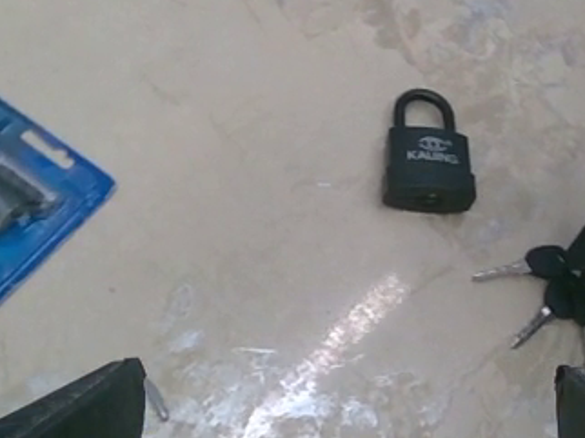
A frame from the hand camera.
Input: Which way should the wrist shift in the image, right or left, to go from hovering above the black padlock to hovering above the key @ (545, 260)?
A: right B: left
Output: A
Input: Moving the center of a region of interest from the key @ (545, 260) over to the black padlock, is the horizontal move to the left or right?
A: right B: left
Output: B
